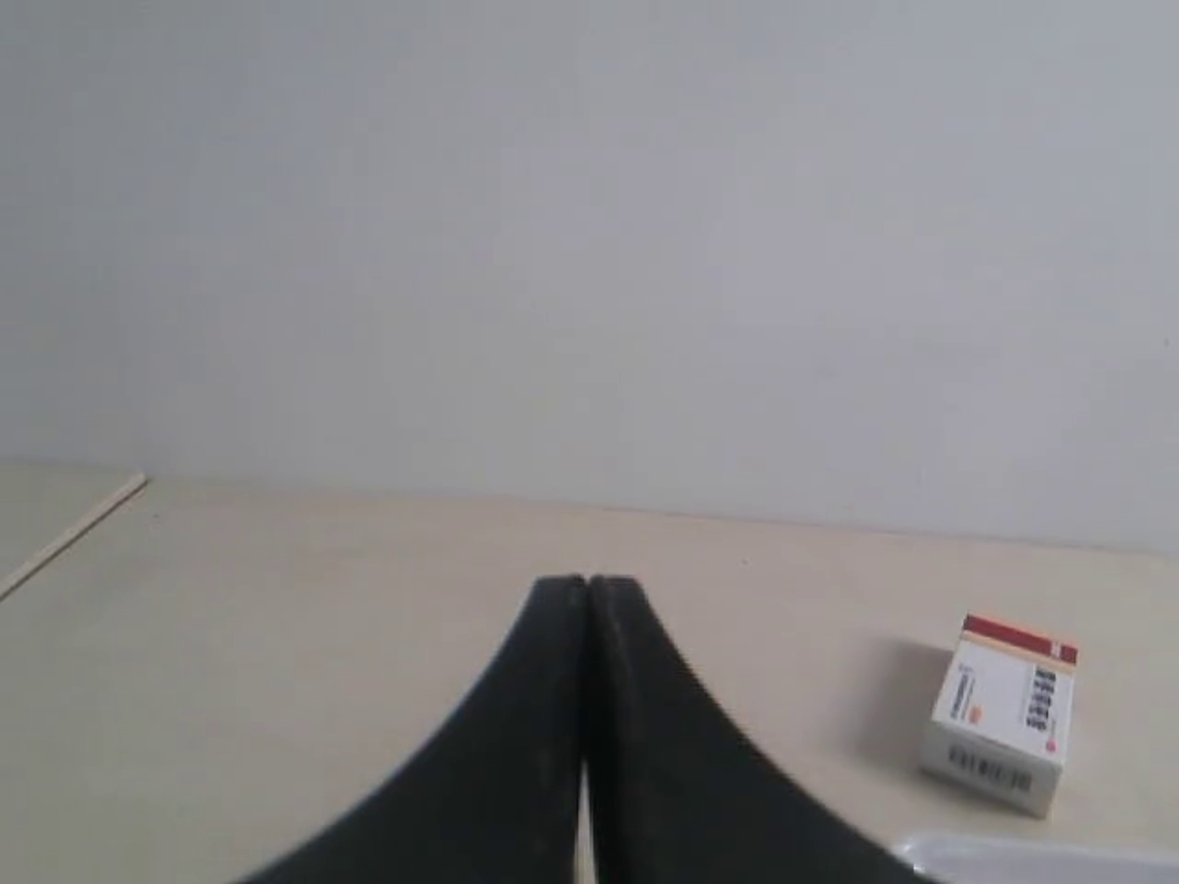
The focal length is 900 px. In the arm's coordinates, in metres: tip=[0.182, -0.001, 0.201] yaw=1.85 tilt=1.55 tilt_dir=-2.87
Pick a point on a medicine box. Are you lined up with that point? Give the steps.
Medicine box: pixel (1006, 715)
Going straight down, the gripper lands: below the picture
Offset right in the picture ≈ 0.217 m
Offset up in the picture ≈ 0.261 m
Picture right, in the arm's axes = (cos(yaw), sin(yaw)) = (cos(1.85), sin(1.85)) = (-0.276, 0.961)
Picture up, in the arm's axes = (-sin(yaw), cos(yaw)) = (-0.961, -0.276)
Move = offset right × picture right + offset up × picture up = 0.217 × (-0.276, 0.961) + 0.261 × (-0.961, -0.276) = (-0.311, 0.137) m
New position = tip + move = (0.182, -0.001) + (-0.311, 0.137) = (-0.129, 0.136) m
Distance to move = √((-0.311)² + 0.137²) = 0.340 m
Lined up (within 0.02 m)? 0.340 ≥ 0.02, so no
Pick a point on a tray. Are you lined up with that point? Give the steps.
Tray: pixel (1032, 859)
Going straight down, the gripper lands: below the picture
Offset right in the picture ≈ 0.204 m
Offset up in the picture ≈ 0.194 m
Picture right, in the arm's axes = (cos(yaw), sin(yaw)) = (cos(1.85), sin(1.85)) = (-0.276, 0.961)
Picture up, in the arm's axes = (-sin(yaw), cos(yaw)) = (-0.961, -0.276)
Move = offset right × picture right + offset up × picture up = 0.204 × (-0.276, 0.961) + 0.194 × (-0.961, -0.276) = (-0.243, 0.142) m
New position = tip + move = (0.182, -0.001) + (-0.243, 0.142) = (-0.061, 0.141) m
Distance to move = √((-0.243)² + 0.142²) = 0.281 m
Lined up (within 0.02 m)? 0.281 ≥ 0.02, so no
